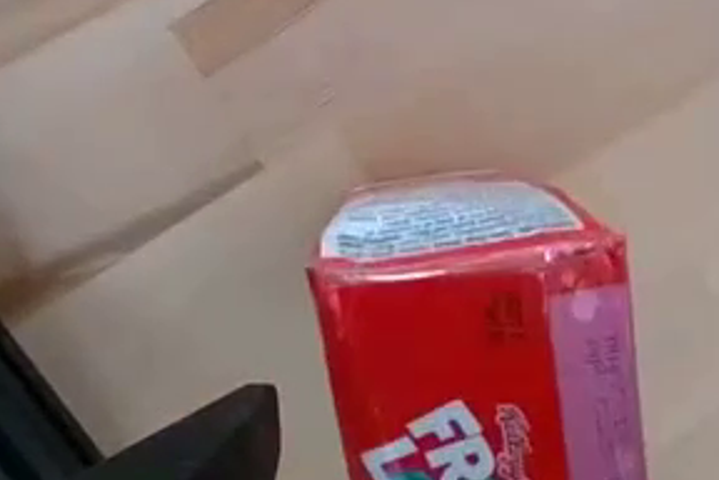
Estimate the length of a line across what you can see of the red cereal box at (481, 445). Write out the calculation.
Physical size: about 4.1 cm
Edge pixels: (350, 471), (640, 415)
Apparent size = sqrt((640 - 350)^2 + (471 - 415)^2) = 295 px
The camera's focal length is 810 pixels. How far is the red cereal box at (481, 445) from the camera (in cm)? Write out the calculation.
Depth = focal length * physical size / apparent size = 810 * 4.1 / 295 = 11.3 cm
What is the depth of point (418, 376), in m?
0.108
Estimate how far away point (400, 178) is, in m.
0.223
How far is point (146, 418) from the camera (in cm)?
22.8
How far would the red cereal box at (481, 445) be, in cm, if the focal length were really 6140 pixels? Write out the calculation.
Depth = focal length * physical size / apparent size = 6140 * 4.1 / 295 = 85.3 cm
